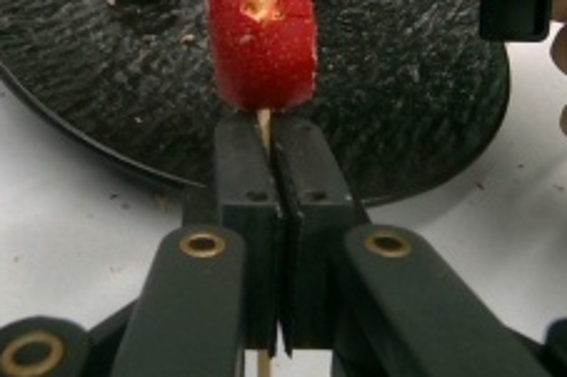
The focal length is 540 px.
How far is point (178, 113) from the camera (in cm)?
17.0
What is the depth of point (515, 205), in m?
0.191
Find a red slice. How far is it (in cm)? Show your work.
Pixel: (261, 6)
Edges: (211, 31), (315, 31)
Size in pixels = 315 - 211 = 104 px
Real size ≈ 1.7 cm
Distance from the camera = focal length * real size / size in pixels = 540 * 1.7 / 104 = 8.8 cm
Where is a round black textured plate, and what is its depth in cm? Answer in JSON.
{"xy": [96, 46], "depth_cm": 18.3}
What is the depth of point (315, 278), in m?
0.077
